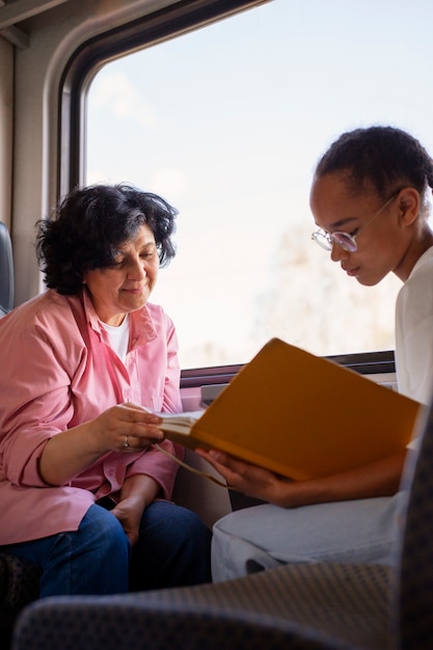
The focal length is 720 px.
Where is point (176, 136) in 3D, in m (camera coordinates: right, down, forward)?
(-0.14, -0.65, 2.49)

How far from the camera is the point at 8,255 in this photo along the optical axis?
7.52ft

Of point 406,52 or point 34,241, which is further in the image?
point 34,241

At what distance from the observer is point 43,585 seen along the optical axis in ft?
4.66

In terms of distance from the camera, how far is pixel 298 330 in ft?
6.98

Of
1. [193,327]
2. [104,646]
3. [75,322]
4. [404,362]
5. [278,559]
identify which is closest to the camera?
[104,646]

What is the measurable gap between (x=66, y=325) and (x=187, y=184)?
2.94 feet

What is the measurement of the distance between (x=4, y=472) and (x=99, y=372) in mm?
331

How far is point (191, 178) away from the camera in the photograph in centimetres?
242

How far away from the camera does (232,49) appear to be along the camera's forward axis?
2.39 meters

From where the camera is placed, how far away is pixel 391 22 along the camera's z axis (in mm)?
2053

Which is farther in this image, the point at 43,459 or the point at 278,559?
the point at 43,459

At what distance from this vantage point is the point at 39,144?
2668mm

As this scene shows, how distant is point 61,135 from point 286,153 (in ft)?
3.09

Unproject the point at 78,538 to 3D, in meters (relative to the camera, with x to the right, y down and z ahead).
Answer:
(-0.27, 0.42, 1.43)

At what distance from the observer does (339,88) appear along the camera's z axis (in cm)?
212

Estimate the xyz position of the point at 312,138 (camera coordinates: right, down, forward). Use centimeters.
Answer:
(29, -56, 216)

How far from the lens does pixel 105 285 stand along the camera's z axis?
5.93ft

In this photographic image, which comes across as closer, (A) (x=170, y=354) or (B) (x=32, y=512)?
(B) (x=32, y=512)

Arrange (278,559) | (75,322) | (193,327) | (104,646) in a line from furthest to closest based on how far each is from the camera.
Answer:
(193,327), (75,322), (278,559), (104,646)

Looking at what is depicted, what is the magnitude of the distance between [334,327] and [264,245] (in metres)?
0.35

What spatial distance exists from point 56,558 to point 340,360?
0.97 m

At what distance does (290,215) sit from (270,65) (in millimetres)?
504
